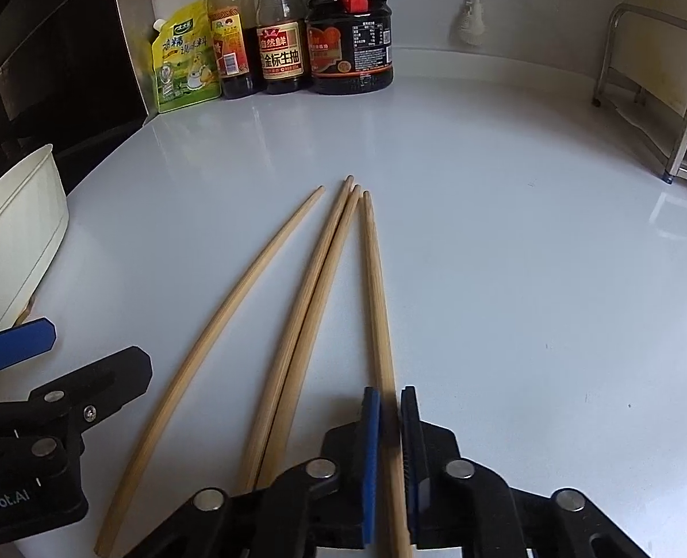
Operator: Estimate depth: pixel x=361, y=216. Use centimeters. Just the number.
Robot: 20.5
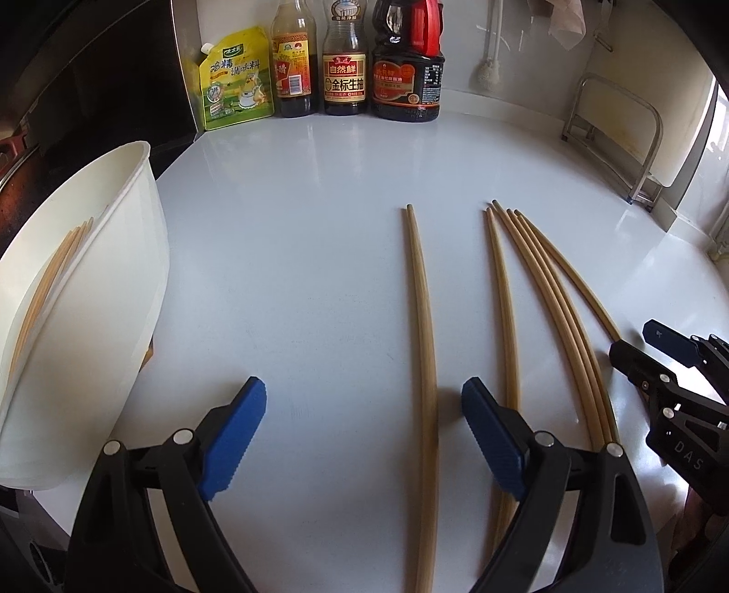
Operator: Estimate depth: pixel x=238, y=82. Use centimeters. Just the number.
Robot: 30.3
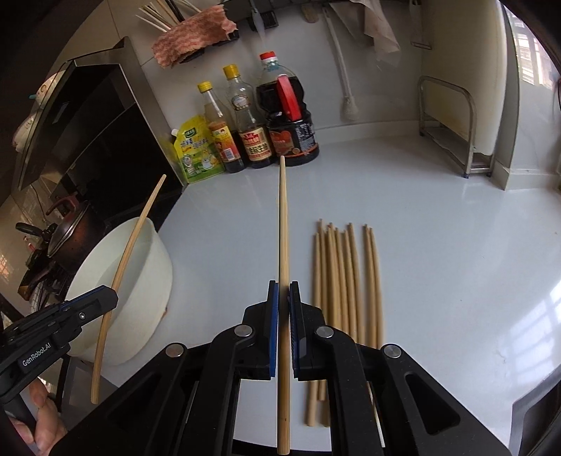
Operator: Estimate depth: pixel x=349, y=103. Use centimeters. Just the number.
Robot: 43.2
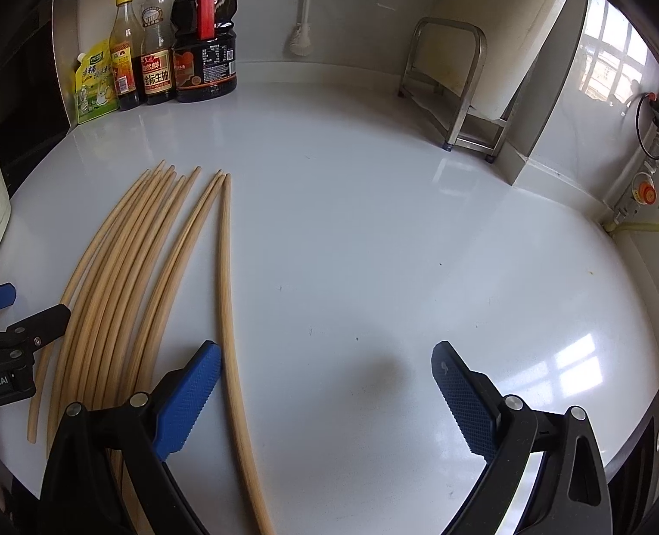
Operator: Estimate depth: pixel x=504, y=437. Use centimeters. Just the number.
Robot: 5.1
